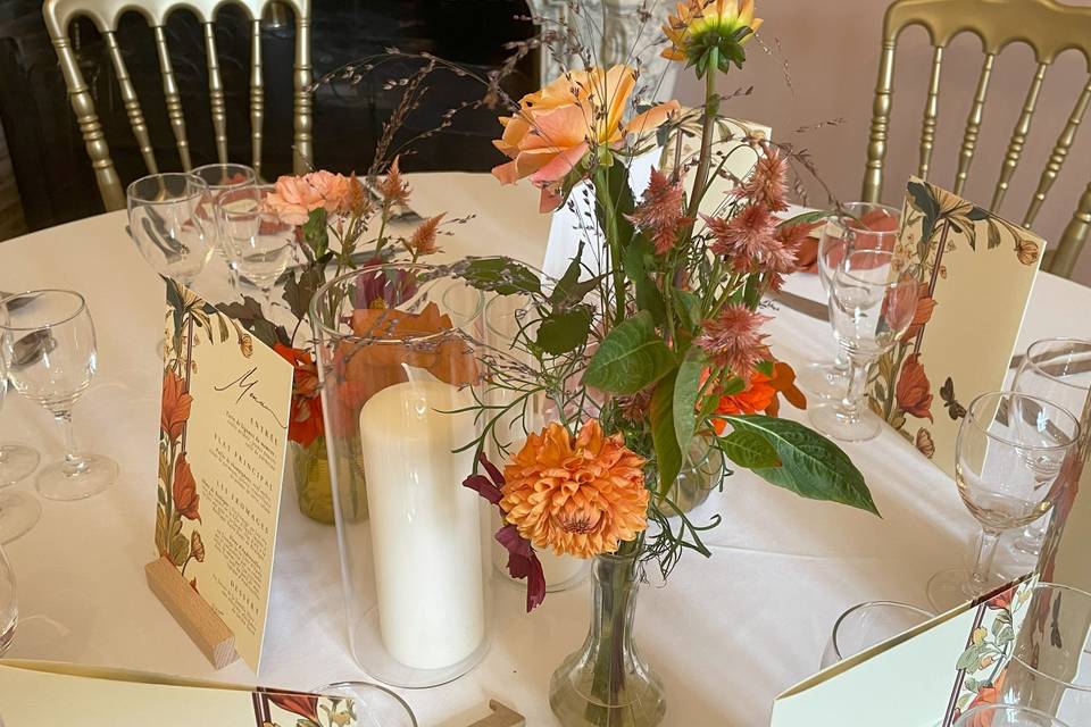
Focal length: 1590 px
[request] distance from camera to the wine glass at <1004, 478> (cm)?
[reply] 94 cm.
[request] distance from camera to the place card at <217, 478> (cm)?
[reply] 93 cm.
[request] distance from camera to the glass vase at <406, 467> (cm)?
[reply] 85 cm.
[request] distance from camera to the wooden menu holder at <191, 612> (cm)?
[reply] 95 cm.
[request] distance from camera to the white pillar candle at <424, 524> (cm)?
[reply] 87 cm.
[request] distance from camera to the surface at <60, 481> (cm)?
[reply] 108 cm.
